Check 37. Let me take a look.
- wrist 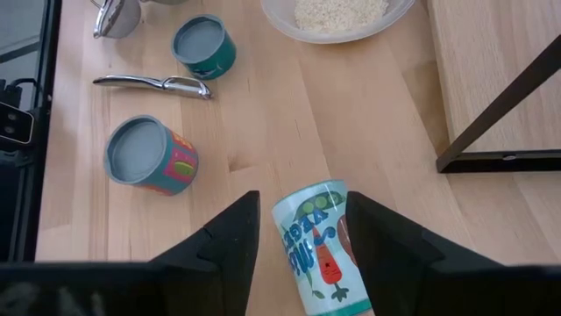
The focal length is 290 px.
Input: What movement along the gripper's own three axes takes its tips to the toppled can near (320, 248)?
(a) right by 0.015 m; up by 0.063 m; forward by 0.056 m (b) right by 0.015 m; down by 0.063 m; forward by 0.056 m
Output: (b)
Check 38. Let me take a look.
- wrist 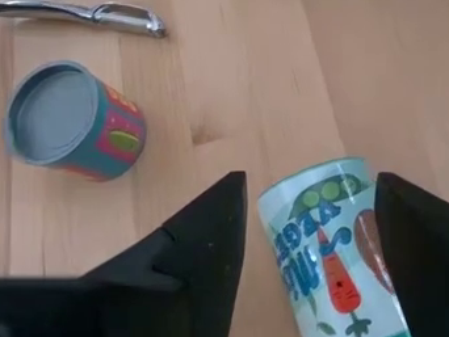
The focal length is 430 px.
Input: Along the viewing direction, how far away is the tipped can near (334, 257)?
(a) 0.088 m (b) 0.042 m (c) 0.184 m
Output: (c)
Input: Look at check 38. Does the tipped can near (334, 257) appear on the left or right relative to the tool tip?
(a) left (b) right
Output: (b)
